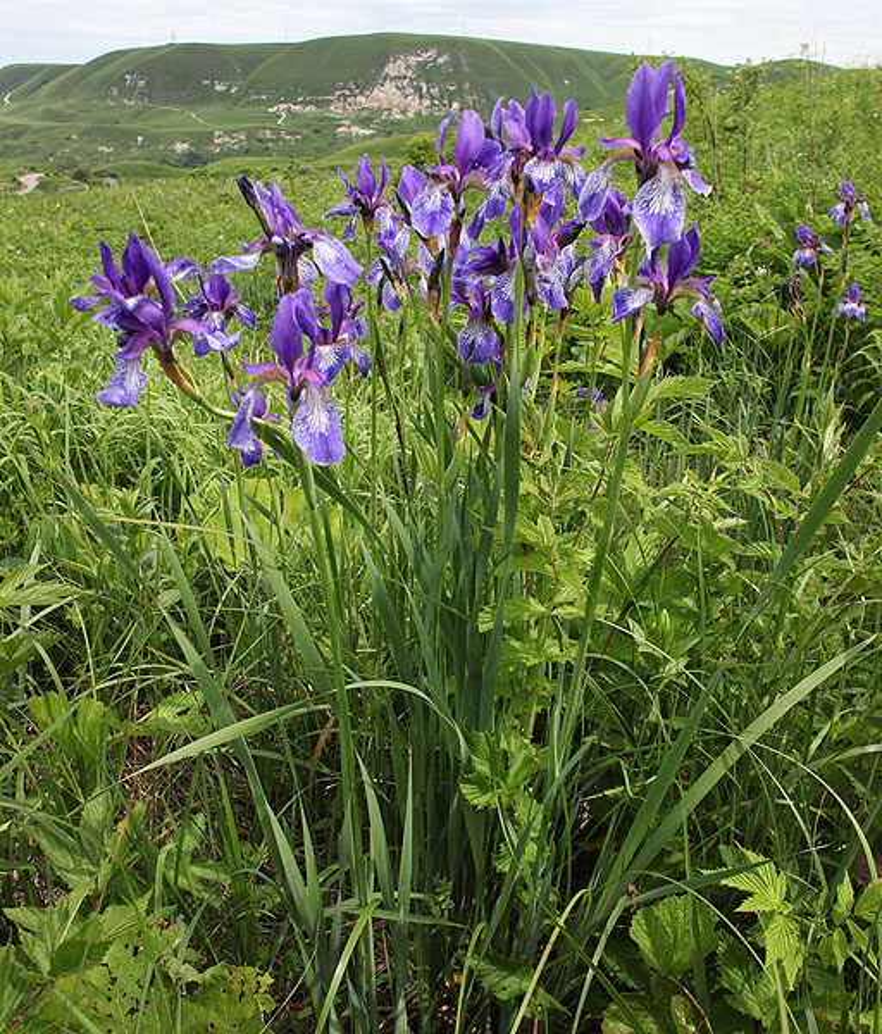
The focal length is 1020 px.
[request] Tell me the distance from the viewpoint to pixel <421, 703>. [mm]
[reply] 649 millimetres
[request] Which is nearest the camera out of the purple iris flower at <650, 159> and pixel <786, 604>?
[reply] the purple iris flower at <650, 159>
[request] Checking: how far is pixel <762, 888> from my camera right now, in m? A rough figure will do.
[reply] 0.57 metres
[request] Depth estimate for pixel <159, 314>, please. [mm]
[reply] 526 millimetres
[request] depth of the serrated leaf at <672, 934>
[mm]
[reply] 607 millimetres
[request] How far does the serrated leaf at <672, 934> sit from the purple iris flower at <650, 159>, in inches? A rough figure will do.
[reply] 18 inches
